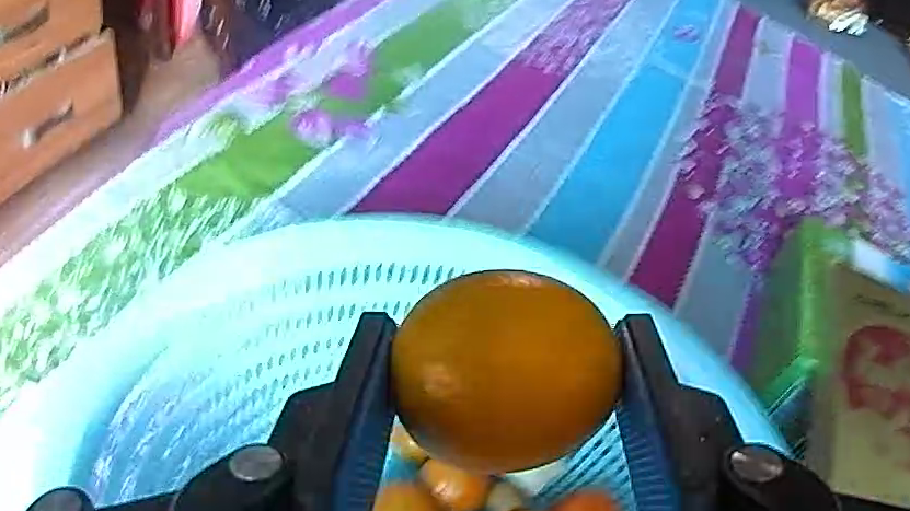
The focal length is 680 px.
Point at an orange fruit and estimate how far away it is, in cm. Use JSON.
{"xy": [503, 366], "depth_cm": 10.0}
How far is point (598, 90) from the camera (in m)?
0.713
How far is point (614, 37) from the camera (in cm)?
80.8
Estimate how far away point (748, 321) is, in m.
0.532
